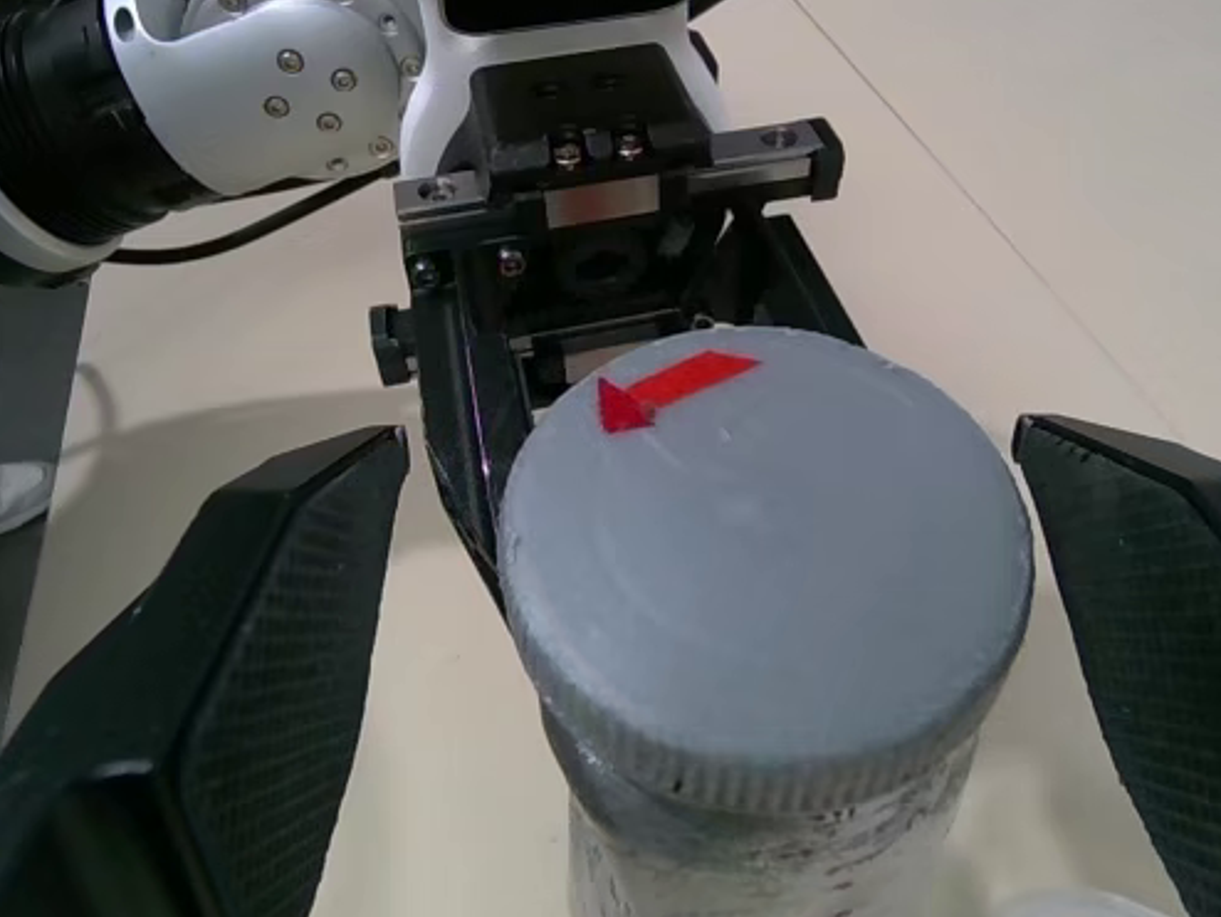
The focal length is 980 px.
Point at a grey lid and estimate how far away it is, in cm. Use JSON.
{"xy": [767, 589], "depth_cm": 8.1}
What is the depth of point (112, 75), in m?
0.23
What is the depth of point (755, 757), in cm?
7.2
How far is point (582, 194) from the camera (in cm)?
15.6
